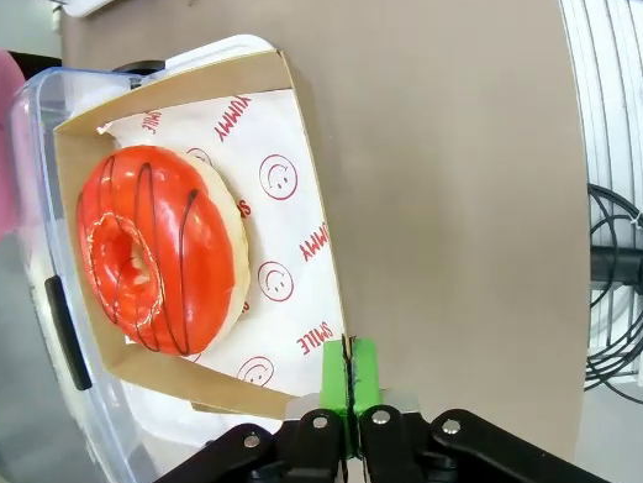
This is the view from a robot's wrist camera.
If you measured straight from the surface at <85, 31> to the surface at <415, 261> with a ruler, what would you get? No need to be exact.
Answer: I'd say 0.50 metres.
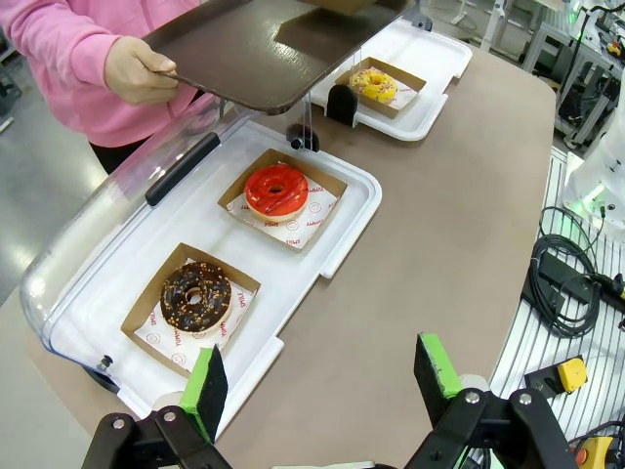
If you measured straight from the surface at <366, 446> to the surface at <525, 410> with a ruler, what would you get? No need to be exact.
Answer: I'd say 0.34 metres.
